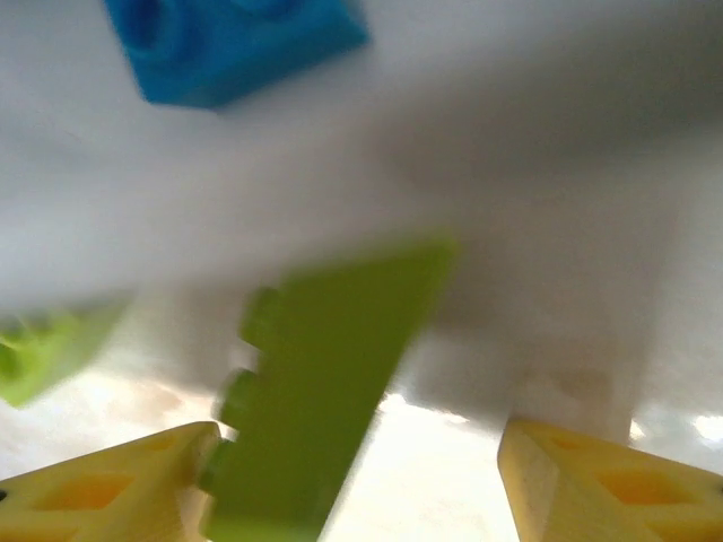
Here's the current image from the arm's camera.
Operator: If this photo were mirrored side-to-side, on which side of centre would the blue lego seen at (232, 45) be: left or right?
Robot: right
Operator: Suppose you tipped the photo onto its side so its top edge faced right. Which of the blue lego seen at (232, 45) or the tilted lime lego seen at (328, 384) would sit nearer the left edge?
Robot: the tilted lime lego
Operator: Would the blue lego seen at (232, 45) be on the left or right hand side of a person facing the camera head-on?
Robot: right
